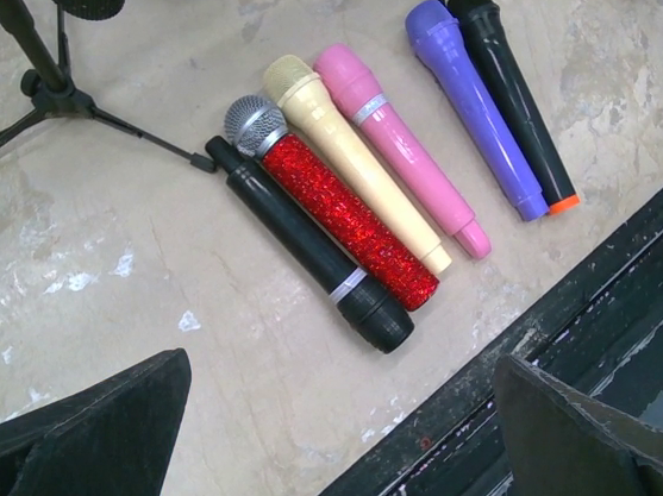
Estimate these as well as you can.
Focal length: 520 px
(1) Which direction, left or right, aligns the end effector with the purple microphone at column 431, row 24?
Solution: Right.
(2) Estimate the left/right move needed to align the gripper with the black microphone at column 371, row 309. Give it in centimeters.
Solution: Roughly 1.2 cm right for the black microphone at column 371, row 309.
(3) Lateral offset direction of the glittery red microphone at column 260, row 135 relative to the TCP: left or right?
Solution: I'm going with left.
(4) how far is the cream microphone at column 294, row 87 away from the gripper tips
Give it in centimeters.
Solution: Estimated at 34.2 cm.
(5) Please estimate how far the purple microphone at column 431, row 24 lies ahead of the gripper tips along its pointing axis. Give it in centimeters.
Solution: 41.4 cm in the pointing direction.
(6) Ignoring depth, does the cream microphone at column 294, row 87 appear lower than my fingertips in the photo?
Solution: No.
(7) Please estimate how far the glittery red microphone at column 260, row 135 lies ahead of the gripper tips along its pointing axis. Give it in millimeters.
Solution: The glittery red microphone at column 260, row 135: 285 mm.
